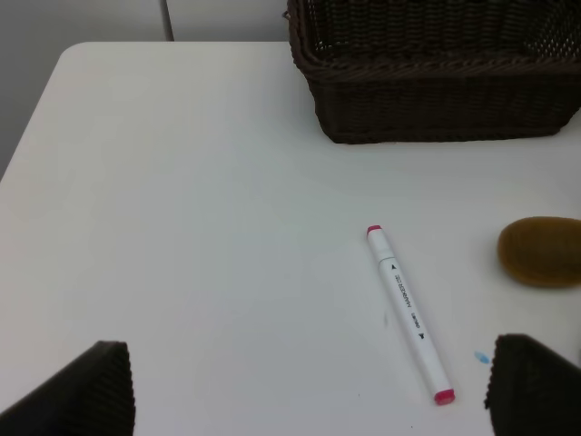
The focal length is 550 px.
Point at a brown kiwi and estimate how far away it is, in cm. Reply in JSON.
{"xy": [539, 247], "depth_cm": 43.1}
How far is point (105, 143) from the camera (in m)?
0.556
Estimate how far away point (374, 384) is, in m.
0.382
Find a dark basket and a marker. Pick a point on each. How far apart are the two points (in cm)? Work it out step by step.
Dark basket: at (396, 70), depth ~ 46.3 cm
Marker: at (418, 338), depth ~ 39.2 cm
Offset in the image plane ~ 20.8 cm
Depth offset = 46.3 - 39.2 = 7.1 cm
Straight-line distance = sqrt(offset in the image plane**2 + depth offset**2) = sqrt(20.8**2 + 7.1**2) = 22.0 cm
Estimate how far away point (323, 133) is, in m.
0.567
